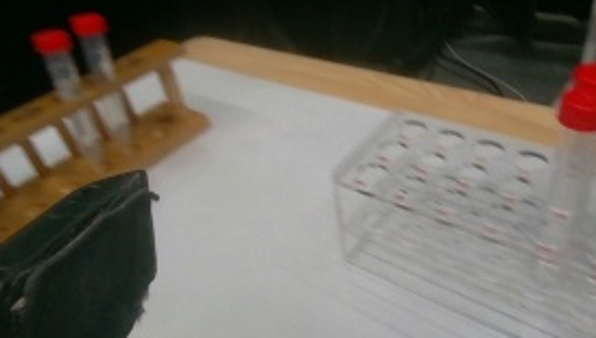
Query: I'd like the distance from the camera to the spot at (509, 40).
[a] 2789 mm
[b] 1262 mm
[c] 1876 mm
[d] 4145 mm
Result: c
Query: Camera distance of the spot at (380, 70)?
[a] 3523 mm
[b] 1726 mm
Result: b
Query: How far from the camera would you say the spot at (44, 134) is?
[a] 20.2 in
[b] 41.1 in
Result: a
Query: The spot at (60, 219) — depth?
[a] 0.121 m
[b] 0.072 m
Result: b
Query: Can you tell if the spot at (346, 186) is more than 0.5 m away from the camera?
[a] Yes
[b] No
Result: b
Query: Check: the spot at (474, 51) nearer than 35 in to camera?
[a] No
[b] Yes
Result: a
